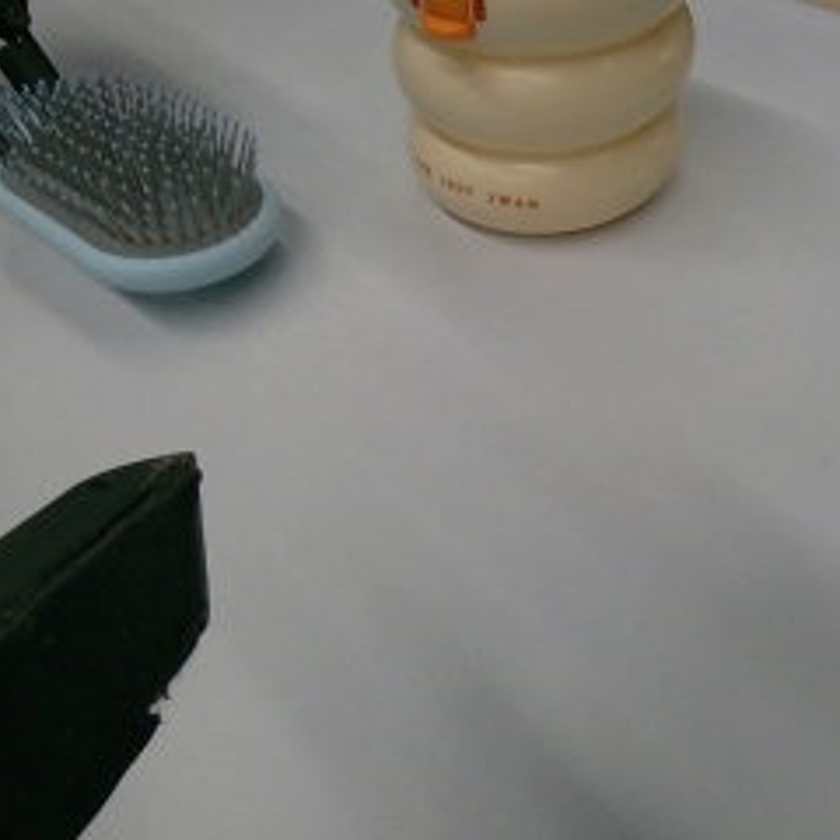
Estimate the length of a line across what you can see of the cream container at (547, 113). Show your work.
Actual size ~ 9.0 cm
Opposite edges: (414, 117), (677, 117)
Size in pixels = 677 - 414 = 263 px
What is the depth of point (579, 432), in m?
0.222
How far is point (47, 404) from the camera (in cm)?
24.2
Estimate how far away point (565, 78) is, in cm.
22.6
